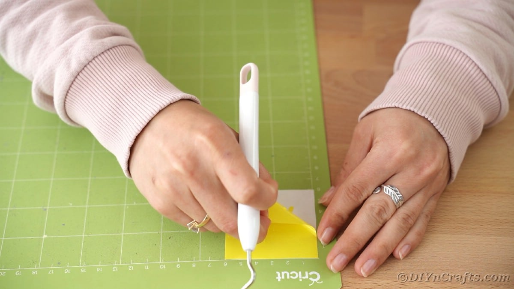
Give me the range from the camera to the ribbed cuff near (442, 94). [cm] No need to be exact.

about 42 centimetres

